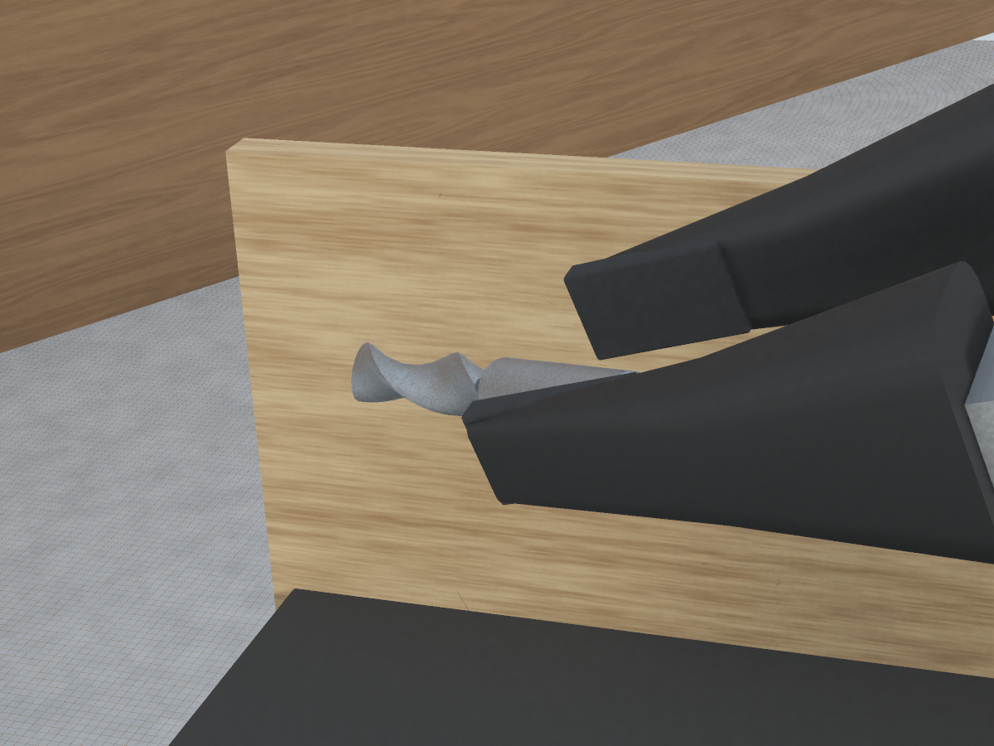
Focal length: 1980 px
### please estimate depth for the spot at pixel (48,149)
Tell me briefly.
Looks like 3.17 m.

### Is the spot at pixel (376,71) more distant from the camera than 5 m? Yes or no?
no

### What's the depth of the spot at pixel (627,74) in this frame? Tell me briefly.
The spot at pixel (627,74) sits about 3.96 m away.

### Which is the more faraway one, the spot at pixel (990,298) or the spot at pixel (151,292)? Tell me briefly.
The spot at pixel (151,292) is the more distant one.

